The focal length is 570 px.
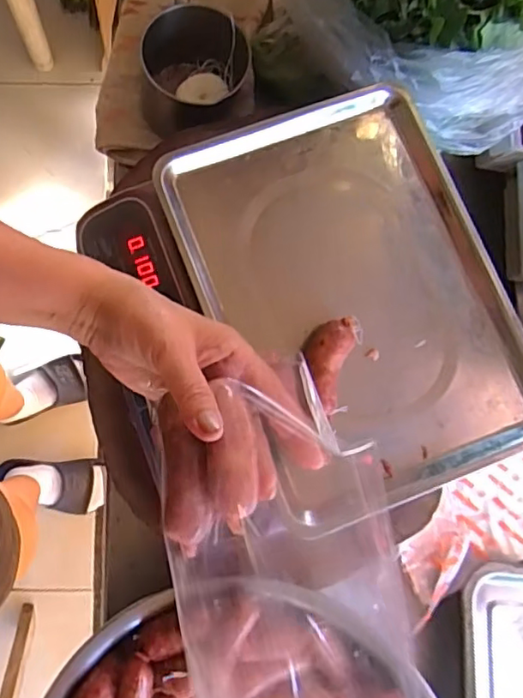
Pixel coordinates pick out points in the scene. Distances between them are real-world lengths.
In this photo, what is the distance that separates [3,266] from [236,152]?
0.234 m

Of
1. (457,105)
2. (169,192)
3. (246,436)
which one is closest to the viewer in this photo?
(246,436)

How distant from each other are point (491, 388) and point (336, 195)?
0.199m

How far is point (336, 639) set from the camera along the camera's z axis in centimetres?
54.2

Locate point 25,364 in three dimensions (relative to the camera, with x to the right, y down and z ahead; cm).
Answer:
(-52.9, 3.2, 121.8)

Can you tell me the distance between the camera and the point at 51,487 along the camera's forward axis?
1.153 metres

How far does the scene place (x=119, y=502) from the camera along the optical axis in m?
0.642

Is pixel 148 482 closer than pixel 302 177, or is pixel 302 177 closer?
pixel 302 177

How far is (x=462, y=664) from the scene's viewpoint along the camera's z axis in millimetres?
650

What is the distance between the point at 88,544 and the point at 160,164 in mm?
990

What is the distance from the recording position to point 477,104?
549 mm

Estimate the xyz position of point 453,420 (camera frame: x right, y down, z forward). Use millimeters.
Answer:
(147, 52, 495)

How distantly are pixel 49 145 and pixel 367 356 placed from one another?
4.059ft

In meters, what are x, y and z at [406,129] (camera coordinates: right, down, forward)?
(0.123, -0.193, 0.503)

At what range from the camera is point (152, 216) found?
0.494 metres

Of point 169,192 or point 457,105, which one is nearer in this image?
point 169,192

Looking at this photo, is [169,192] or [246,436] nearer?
[246,436]

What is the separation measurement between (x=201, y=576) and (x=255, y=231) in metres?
0.303

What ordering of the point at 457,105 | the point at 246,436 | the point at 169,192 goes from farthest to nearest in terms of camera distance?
the point at 457,105 → the point at 169,192 → the point at 246,436

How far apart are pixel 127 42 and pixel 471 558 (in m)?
0.708

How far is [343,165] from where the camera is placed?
1.598ft

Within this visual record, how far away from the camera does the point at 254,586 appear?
522mm

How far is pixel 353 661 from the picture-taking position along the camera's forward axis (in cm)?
54.0
